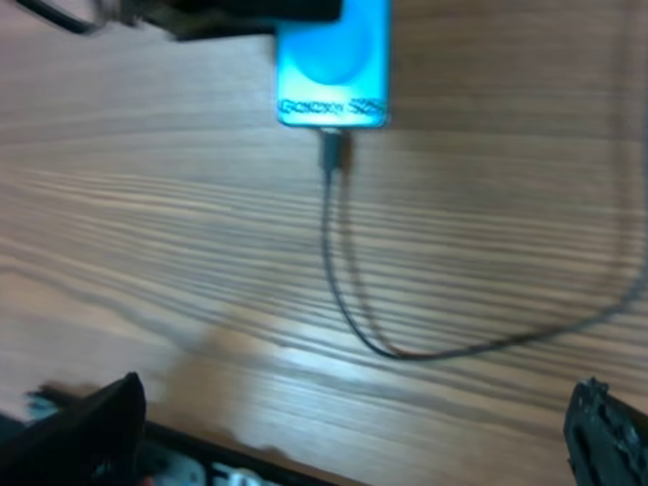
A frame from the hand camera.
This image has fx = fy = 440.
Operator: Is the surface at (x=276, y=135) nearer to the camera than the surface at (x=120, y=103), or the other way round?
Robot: The surface at (x=276, y=135).
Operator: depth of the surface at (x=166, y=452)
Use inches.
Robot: Approx. 15.1 inches.
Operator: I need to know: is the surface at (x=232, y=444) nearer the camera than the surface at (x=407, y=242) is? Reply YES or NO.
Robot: NO.
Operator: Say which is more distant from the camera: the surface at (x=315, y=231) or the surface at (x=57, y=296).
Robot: The surface at (x=57, y=296).
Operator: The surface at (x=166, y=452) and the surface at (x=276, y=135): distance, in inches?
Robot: Approx. 11.2 inches.
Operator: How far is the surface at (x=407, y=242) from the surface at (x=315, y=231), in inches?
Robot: Approx. 2.6 inches.
